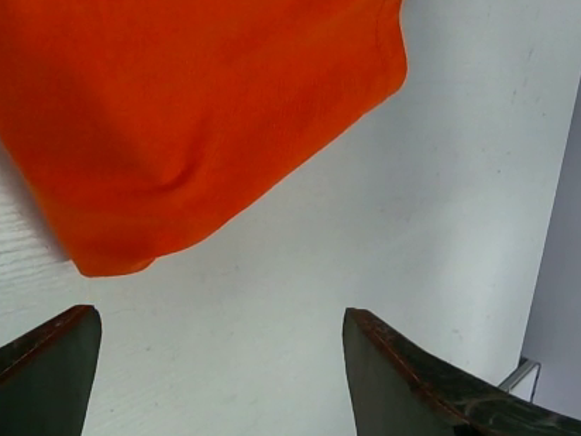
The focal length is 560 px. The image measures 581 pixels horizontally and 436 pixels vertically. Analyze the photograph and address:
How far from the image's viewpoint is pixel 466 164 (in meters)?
0.489

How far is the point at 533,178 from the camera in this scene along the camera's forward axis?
633 mm

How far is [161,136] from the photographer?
190 mm

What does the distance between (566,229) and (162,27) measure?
72.2 cm

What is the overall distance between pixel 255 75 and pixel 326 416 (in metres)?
0.283

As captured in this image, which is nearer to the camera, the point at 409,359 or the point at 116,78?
the point at 409,359

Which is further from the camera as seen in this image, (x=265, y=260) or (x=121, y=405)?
(x=265, y=260)

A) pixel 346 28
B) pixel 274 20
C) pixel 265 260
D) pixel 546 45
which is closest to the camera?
pixel 274 20

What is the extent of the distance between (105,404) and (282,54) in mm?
177

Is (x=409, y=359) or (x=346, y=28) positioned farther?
(x=346, y=28)

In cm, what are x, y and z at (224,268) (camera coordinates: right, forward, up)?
(-3.5, 29.3, -2.7)

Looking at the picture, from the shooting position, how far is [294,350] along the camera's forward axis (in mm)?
359

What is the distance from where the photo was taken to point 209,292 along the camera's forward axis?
0.945 feet

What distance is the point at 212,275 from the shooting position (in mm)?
287

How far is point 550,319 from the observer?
81.4 centimetres

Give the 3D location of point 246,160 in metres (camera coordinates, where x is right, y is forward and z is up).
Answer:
(-0.018, 0.223, 0.023)

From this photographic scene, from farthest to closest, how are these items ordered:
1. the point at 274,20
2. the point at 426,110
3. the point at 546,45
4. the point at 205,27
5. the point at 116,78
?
the point at 546,45 > the point at 426,110 > the point at 274,20 > the point at 205,27 > the point at 116,78

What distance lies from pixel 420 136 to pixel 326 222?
0.115m

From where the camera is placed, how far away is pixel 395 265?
0.437m

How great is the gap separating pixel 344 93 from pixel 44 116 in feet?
0.456

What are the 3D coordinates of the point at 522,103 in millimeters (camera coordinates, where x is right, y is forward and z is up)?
(218, 553, 107)

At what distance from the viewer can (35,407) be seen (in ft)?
0.326
